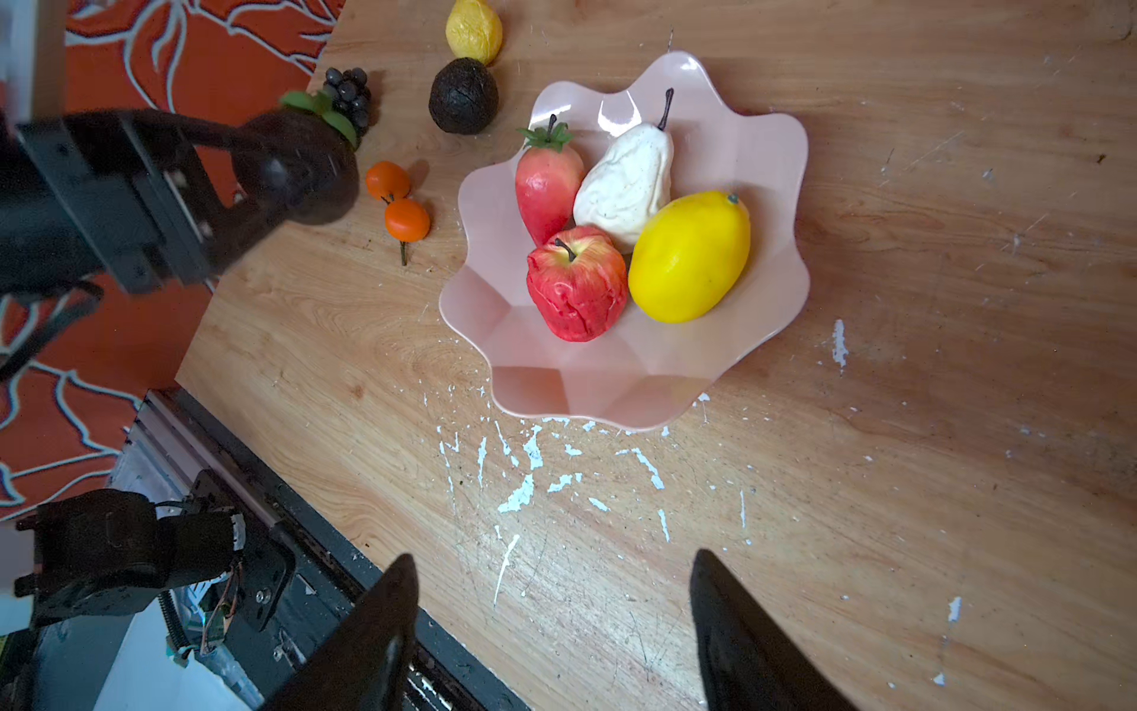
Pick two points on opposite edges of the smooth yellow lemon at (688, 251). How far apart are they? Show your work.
True span ≈ 6.0 cm
Edge pixels: (654, 217), (728, 291)
Span in the image = sqrt((728 - 654)^2 + (291 - 217)^2) = 105 px
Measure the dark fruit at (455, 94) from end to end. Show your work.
True span ≈ 6.5 cm
Edge pixels: (431, 92), (498, 99)
Span in the image = sqrt((498 - 431)^2 + (99 - 92)^2) = 67 px
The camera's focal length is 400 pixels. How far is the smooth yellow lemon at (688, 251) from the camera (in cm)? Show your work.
Distance from the camera = focal length * true span / span in the image = 400 * 6.0 / 105 = 22.9 cm
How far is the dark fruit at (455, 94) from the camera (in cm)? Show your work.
Distance from the camera = focal length * true span / span in the image = 400 * 6.5 / 67 = 38.8 cm
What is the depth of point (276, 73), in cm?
60.8
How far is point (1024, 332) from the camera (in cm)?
22.0
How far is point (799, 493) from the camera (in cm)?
24.5
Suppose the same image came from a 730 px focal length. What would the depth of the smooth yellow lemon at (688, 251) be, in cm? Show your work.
Distance from the camera = focal length * true span / span in the image = 730 * 6.0 / 105 = 41.7 cm
